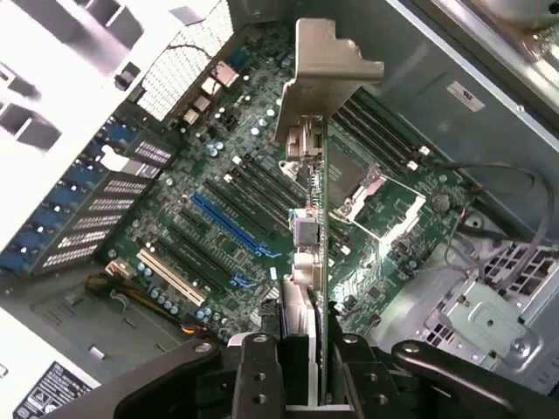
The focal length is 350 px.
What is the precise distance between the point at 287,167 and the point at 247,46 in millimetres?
136

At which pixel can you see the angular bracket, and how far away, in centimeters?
(325, 65), 9.1 centimeters

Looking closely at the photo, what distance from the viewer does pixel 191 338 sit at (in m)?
0.372

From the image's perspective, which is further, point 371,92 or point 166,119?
point 371,92

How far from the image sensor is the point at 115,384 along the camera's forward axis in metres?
0.083

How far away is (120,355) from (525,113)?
350mm

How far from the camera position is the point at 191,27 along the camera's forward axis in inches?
10.35

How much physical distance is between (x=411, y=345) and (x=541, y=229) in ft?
0.917

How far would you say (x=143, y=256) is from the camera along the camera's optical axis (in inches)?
14.28

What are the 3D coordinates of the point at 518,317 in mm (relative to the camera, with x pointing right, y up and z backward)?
(220, -95, -311)

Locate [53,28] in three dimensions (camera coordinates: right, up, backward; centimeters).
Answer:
(-23.6, 19.5, -35.6)

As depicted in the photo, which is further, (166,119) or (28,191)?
(166,119)

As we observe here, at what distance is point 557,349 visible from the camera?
0.314 meters

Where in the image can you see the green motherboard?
(218,218)

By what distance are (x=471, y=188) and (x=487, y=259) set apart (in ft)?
0.286

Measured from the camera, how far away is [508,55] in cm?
39.9

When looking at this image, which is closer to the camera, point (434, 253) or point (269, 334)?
point (269, 334)

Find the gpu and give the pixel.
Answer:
(316, 202)

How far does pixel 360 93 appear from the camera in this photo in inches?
14.83

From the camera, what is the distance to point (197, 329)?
1.076ft
